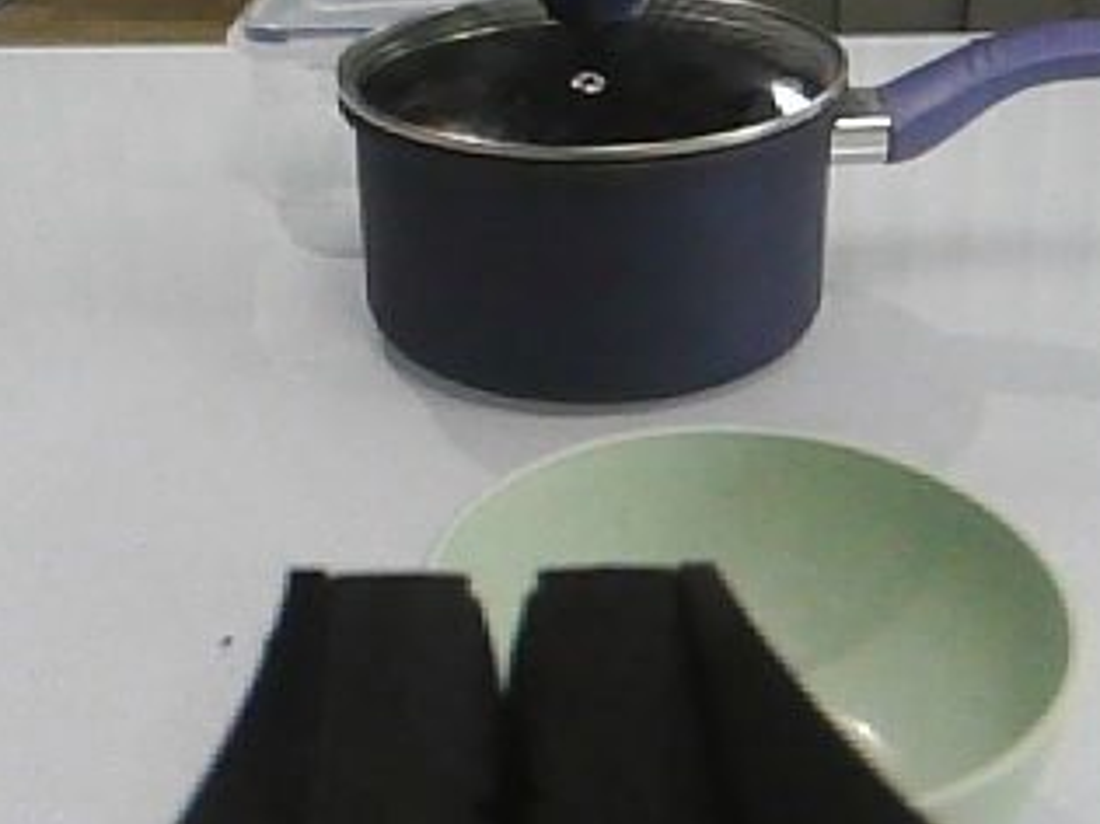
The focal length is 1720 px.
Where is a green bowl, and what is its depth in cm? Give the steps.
Position in the image: (895, 595)
Endpoints: (498, 485), (1060, 695)
Apparent span = sqrt((1060 - 498)^2 + (695 - 485)^2) = 600 px
Physical span ≈ 13.2 cm
Depth = focal length * physical span / apparent span = 1720 * 13.2 / 600 = 37.8 cm
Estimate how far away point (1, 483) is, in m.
0.522
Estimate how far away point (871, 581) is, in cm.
41.0
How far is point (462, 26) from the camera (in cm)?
61.4
